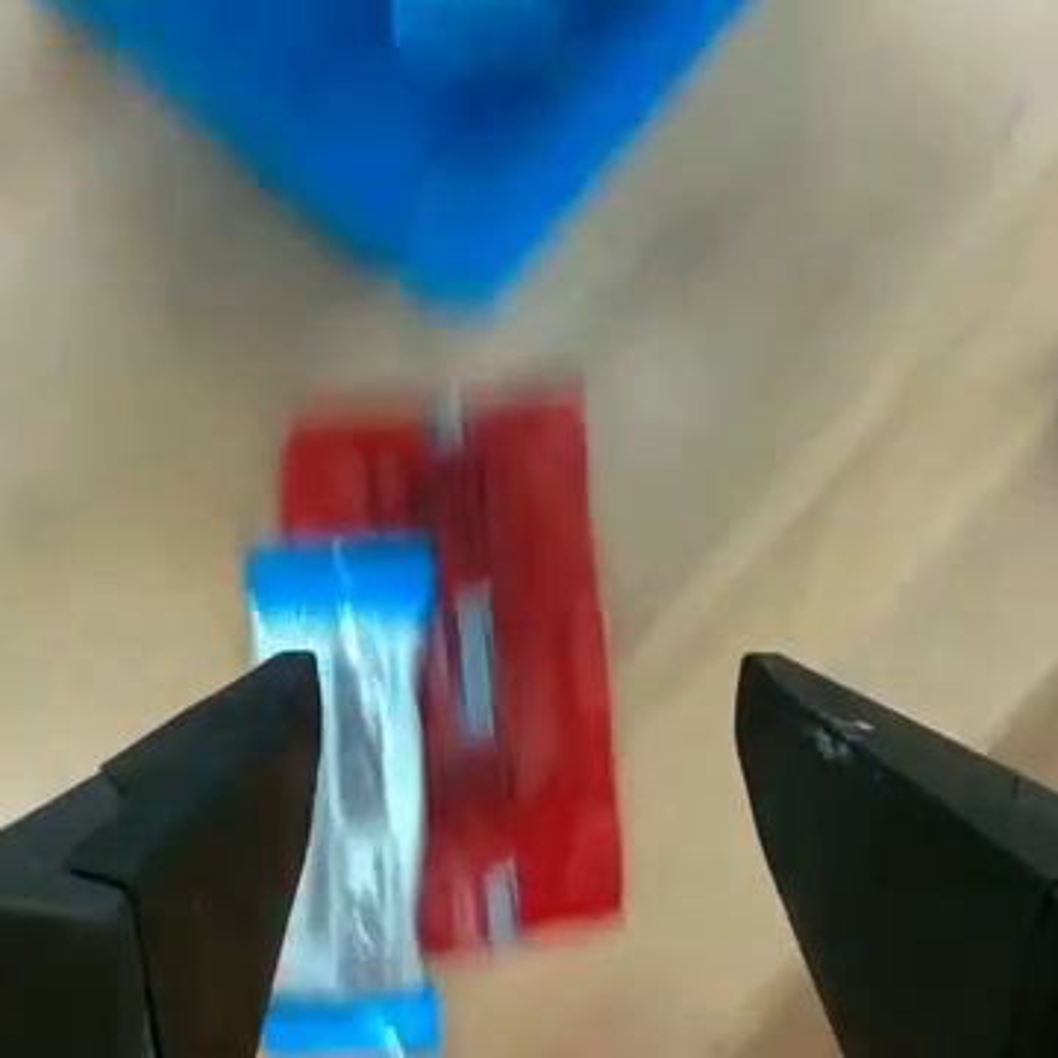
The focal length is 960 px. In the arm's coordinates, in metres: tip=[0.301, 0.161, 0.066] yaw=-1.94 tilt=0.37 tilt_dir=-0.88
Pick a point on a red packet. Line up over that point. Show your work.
Red packet: pixel (468, 474)
Where the gripper would land: (440, 629)
Gap right in the image ≈ 0.007 m
Gap up in the image ≈ 0.029 m
Image right, in the arm's axes = (cos(yaw), sin(yaw)) = (cos(-1.94), sin(-1.94)) = (-0.361, -0.933)
Image up, in the arm's axes = (-sin(yaw), cos(yaw)) = (0.933, -0.361)
Move = gap right × image right + gap up × image up = 0.007 × (-0.361, -0.933) + 0.029 × (0.933, -0.361) = (0.025, -0.017) m
Target = tip + move = (0.301, 0.161) + (0.025, -0.017) = (0.326, 0.144) m
Distance to move = √(0.025² + (-0.017)²) = 0.030 m
Already lined up (within 0.02 m)? 0.030 ≥ 0.02, so no
